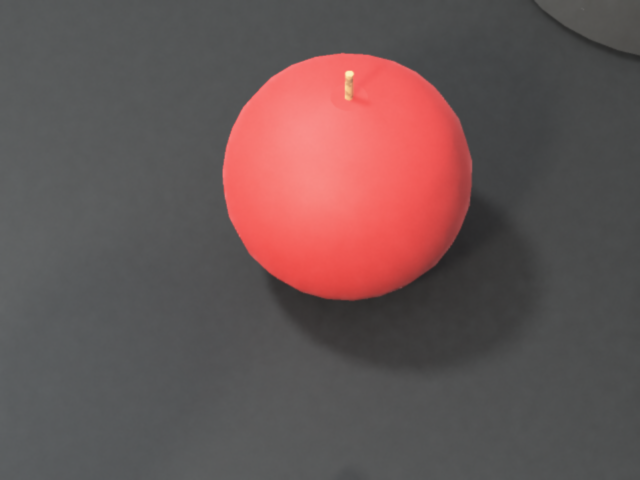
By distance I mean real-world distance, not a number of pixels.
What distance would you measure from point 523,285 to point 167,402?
0.124m

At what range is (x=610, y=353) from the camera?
1.791 ft

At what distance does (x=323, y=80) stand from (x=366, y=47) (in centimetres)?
11.4

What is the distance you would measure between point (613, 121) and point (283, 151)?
0.502 feet

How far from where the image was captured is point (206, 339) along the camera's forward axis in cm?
54.9

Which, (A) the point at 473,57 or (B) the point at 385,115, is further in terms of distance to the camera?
(A) the point at 473,57

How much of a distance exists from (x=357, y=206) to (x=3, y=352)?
12.8 centimetres

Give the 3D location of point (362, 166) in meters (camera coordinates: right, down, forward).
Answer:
(0.013, -0.022, 0.506)

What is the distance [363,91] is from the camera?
518mm

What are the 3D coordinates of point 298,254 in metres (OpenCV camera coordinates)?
(-0.007, 0.004, 0.518)

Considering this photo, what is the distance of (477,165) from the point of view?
1.957ft

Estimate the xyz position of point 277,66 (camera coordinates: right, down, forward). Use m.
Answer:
(-0.016, -0.064, 0.627)

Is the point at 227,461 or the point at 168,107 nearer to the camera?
the point at 227,461

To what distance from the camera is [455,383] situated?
539mm

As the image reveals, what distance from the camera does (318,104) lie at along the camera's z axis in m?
0.515

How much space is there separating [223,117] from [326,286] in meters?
0.109

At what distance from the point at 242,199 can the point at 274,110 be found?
0.029 m

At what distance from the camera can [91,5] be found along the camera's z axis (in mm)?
647

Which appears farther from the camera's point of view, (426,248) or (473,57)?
(473,57)

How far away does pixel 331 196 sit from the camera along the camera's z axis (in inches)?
19.94

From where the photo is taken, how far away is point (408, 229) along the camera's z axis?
1.685 ft
